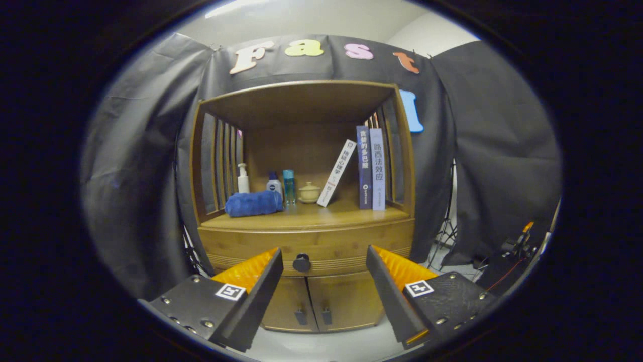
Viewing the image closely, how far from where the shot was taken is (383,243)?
34.4 centimetres

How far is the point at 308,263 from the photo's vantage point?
0.302 m

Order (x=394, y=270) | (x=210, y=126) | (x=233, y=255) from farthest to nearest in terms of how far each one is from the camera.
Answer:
1. (x=210, y=126)
2. (x=233, y=255)
3. (x=394, y=270)

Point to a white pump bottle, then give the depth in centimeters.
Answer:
(243, 178), 55.4 centimeters

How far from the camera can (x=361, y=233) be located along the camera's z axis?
0.339m

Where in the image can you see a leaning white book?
[336, 173]

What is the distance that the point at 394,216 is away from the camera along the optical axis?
1.196 feet

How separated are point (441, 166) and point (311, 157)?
75.7 centimetres

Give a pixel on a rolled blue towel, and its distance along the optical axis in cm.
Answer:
(254, 204), 42.1 cm

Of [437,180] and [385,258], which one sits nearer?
[385,258]

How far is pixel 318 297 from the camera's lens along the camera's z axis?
34.5cm

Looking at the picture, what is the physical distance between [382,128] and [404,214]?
1.003ft

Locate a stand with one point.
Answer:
(517, 249)

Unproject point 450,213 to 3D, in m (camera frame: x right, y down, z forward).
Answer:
(0.944, 0.222, 0.968)

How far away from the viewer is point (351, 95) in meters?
0.389

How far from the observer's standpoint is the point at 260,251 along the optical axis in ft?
1.065

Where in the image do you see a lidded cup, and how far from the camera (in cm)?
(309, 192), 57.0 cm

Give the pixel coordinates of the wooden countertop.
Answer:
[321,215]

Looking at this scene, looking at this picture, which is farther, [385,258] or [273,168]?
[273,168]

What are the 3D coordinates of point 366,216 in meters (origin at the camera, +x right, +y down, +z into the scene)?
(0.100, 0.081, 0.384)

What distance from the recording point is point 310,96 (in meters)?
0.389

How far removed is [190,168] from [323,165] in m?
0.494

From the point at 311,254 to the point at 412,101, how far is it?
972 mm
